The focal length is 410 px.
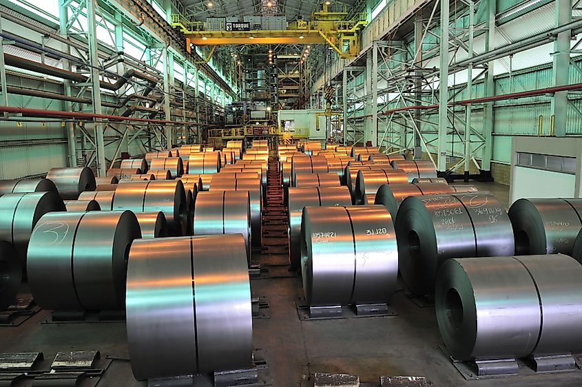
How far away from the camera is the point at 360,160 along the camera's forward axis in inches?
619

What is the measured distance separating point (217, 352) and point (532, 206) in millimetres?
4803

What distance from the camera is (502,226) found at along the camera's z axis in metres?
5.34

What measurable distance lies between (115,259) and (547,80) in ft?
47.4

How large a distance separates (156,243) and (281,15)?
125ft

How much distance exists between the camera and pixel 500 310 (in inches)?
151

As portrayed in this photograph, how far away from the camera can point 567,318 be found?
3.87 m

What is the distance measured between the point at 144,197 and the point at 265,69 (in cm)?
5743

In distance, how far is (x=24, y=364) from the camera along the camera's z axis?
13.4ft

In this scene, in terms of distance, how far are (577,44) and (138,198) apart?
445 inches

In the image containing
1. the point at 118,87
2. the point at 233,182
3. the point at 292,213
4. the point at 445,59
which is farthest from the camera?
the point at 118,87

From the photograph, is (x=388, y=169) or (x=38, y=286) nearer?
(x=38, y=286)

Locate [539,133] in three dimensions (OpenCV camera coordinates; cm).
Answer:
(627, -150, 1032)

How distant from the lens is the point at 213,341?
3633mm

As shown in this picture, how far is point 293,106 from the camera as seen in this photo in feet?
215

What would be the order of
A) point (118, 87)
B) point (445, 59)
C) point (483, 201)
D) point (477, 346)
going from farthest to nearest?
point (118, 87)
point (445, 59)
point (483, 201)
point (477, 346)

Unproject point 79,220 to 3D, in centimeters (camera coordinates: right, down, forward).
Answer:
(-274, 34, 530)

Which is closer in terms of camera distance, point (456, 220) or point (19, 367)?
point (19, 367)

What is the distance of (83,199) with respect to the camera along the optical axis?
817cm

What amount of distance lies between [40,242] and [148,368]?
8.37 ft

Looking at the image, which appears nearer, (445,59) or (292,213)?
(292,213)

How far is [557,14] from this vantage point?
400 inches

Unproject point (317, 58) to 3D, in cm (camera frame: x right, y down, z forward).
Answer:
(337, -1689, 5134)
